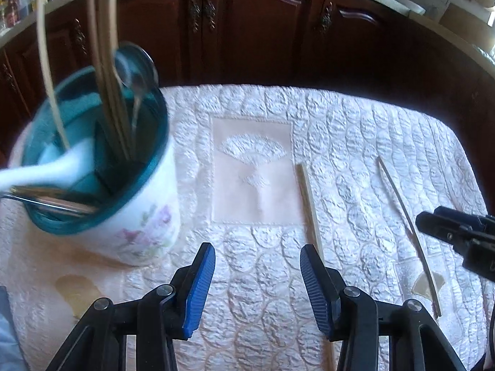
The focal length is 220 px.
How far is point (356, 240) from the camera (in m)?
0.220
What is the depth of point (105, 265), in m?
0.172
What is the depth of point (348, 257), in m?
0.208
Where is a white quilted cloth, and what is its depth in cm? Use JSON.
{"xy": [266, 339], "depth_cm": 16.0}
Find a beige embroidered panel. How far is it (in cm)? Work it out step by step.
Location: (252, 171)
Edge pixels: (213, 171), (296, 171)
Size in the image = 296 − 213 = 83 px
True size ≈ 9.6 cm
Depth = focal length × true size / size in the image = 220 × 9.6 / 83 = 25.4 cm
